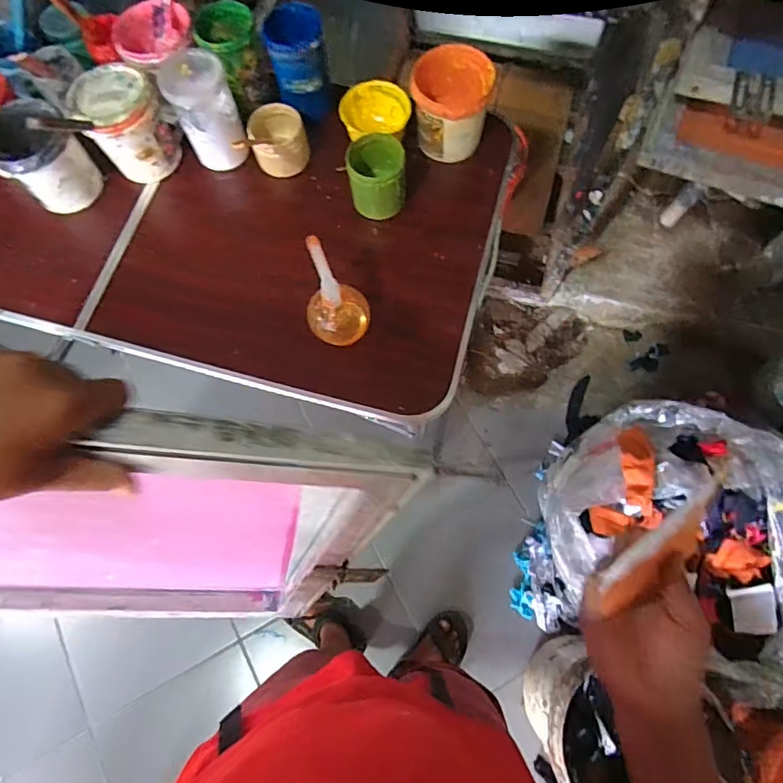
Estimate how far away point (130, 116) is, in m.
0.78
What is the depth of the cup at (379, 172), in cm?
81.3
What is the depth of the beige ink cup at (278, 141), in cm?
86.7
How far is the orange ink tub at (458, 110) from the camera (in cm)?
82.9
